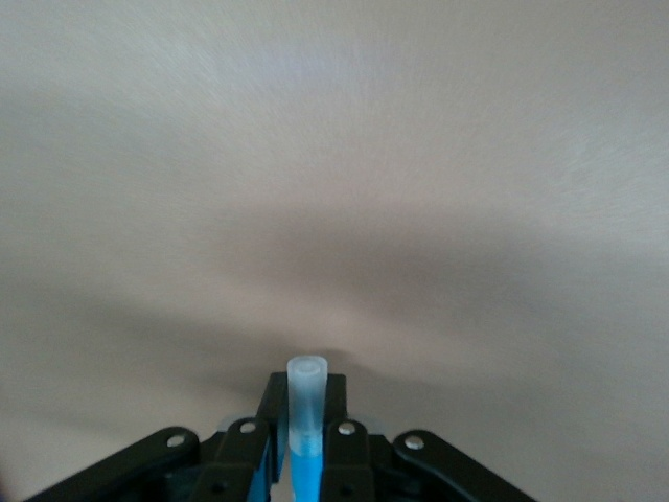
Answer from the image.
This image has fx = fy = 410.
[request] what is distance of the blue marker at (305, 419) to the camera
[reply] 0.150 meters
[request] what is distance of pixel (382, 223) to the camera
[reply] 0.159 meters
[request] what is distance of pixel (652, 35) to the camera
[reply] 0.141 meters
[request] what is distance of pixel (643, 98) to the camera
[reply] 0.146 meters
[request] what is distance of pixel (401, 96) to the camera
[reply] 0.148 meters
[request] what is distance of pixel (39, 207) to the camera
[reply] 0.160 meters
